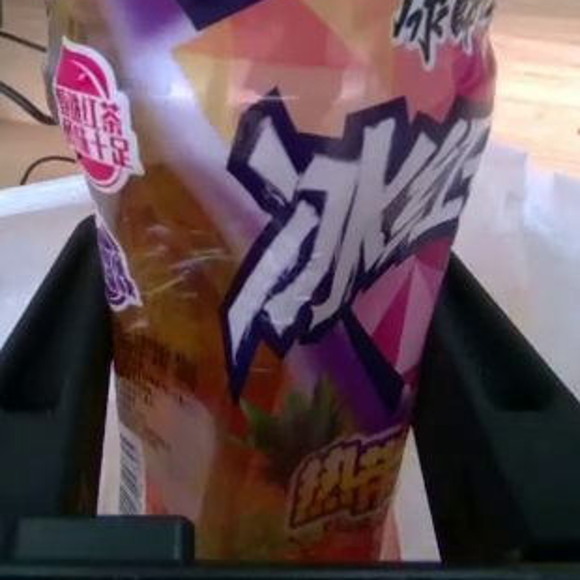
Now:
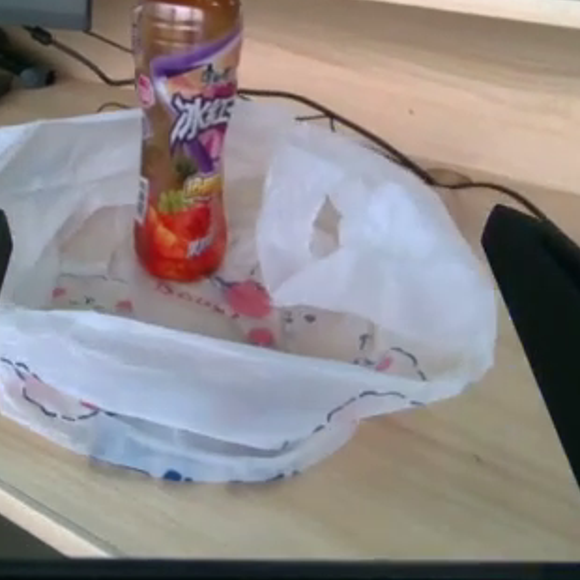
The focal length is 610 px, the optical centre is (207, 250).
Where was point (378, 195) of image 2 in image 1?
out of view
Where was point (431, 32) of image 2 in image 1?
out of view
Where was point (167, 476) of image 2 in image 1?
out of view
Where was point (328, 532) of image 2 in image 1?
out of view
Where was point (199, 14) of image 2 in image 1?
out of view
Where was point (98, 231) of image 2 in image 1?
hidden
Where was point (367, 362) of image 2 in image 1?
out of view
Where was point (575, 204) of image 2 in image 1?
out of view
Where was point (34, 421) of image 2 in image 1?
out of view
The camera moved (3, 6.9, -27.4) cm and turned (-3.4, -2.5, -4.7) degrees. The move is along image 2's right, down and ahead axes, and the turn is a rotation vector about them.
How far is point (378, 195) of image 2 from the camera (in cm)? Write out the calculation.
In image 1: out of view, so can't triangulate
Depth by eye ≈ 31.0 cm
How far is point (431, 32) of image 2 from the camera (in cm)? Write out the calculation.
In image 1: out of view, so can't triangulate
Depth by eye ≈ 55.3 cm
